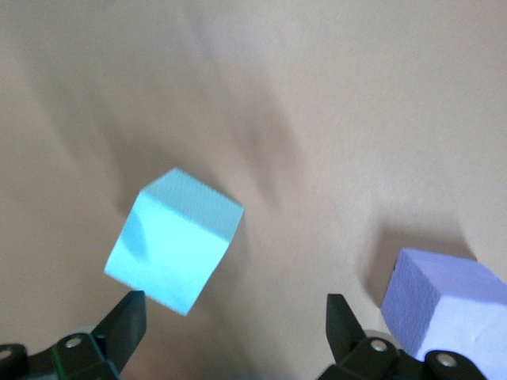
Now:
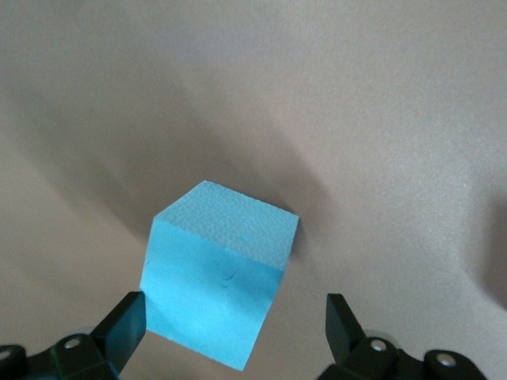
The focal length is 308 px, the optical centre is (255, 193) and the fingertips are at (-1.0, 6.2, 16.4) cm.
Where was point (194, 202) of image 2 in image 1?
[168, 184]
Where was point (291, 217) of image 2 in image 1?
[238, 207]
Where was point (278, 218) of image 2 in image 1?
[229, 207]
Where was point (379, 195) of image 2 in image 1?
[308, 205]
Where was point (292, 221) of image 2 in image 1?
[239, 210]
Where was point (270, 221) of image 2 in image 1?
[223, 208]
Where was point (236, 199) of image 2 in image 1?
[199, 187]
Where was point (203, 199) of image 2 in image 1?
[175, 183]
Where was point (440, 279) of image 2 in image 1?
[338, 276]
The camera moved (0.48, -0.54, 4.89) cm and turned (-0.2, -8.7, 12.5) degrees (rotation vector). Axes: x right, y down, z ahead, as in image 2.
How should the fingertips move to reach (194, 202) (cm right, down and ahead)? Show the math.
Match in image 1: (168, 184)
Lens distortion: small
Without the rotation = (168, 184) rotated by (0.2, 8.7, -12.5) degrees = (216, 197)
Parallax in x = 216 − 194 = 22 px
Pixels from centre = 216 − 255 = -39 px
Depth = (focal length × move right − pixels from centre × move ahead) / parallax = (308 × 0.48 − (-39) × 4.89) / 22 = (147.84 − (-190.71)) / 22 = 338.55 / 22 = 15.4 cm
Right of the camera = (x − centre x) × depth / focal length = (194 − 255) × 15.4 / 308 = -3.0 cm
Down from the camera = (y − centre y) × depth / focal length = (202 − 193) × 15.4 / 308 = 0.4 cm
Offset = (right, down, depth) − fingertips = (-3.0, 0.4, 15.4) − (-1.0, 6.2, 16.4) = (-2.0, -5.8, -1.0) cm
Would closing now pinch that exact spot? no
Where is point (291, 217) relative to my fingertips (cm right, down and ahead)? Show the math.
Match in image 1: (238, 207)
Lens distortion: small
Without the rotation = (238, 207) rotated by (0.2, 8.7, -12.5) degrees = (288, 204)
Parallax in y = 204 − 217 = -13 px
Pixels from centre = 204 − 193 = 11 px
Depth = (focal length × move down − pixels from centre × move ahead) / parallax = (308 × (-0.54) − 11 × 4.89) / (-13) = (-166.32 − 53.79) / (-13) = -220.11 / (-13) = 16.9 cm
Right of the camera = (x − centre x) × depth / focal length = (291 − 255) × 16.9 / 308 = 2.0 cm
Down from the camera = (y − centre y) × depth / focal length = (217 − 193) × 16.9 / 308 = 1.3 cm
Offset = (right, down, depth) − fingertips = (2.0, 1.3, 16.9) − (-1.0, 6.2, 16.4) = (3.0, -4.9, 0.5) cm
Would closing now pinch that exact spot? no
